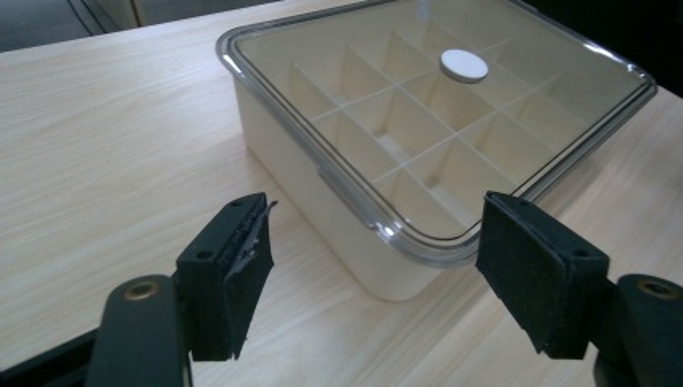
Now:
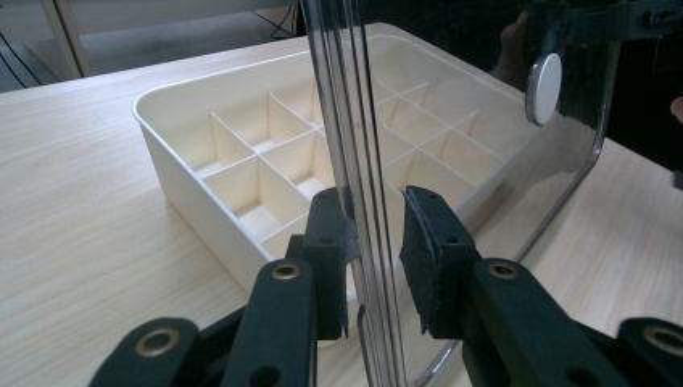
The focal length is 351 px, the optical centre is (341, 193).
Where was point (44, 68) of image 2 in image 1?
[102, 11]
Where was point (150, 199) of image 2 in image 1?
[232, 146]
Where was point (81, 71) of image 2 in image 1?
[137, 17]
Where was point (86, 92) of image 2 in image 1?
[165, 38]
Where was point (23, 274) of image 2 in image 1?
[128, 210]
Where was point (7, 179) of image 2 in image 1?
[105, 121]
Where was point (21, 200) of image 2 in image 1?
[119, 141]
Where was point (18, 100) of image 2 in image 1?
[107, 44]
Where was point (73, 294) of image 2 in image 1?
[171, 231]
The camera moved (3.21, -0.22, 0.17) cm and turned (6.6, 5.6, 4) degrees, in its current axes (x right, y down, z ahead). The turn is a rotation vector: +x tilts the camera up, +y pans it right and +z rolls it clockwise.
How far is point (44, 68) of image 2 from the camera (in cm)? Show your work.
Same point in image 1: (102, 11)
Lens distortion: small
With the camera's turn undone = (102, 11) rotated by (-6.6, -5.6, -4) degrees = (51, 66)
Disparity in x = 51 − 44 = 7 px, too small to triangulate
Depth by eye ≈ 137.3 cm
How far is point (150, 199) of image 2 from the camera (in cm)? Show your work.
Same point in image 1: (232, 146)
Lens distortion: small
With the camera's turn undone = (232, 146) rotated by (-6.6, -5.6, -4) degrees = (192, 195)
Disparity in x = 192 − 150 = 42 px
Pixels from centre = 192 − 341 = -149 px
Depth = (focal length × move right − pixels from centre × move ahead) ÷ disparity = (351 × 3.21 − (-149) × 0.17) ÷ 42 = (1126.71 − (-25.33)) ÷ 42 = 1152.04 ÷ 42 = 27.4 cm
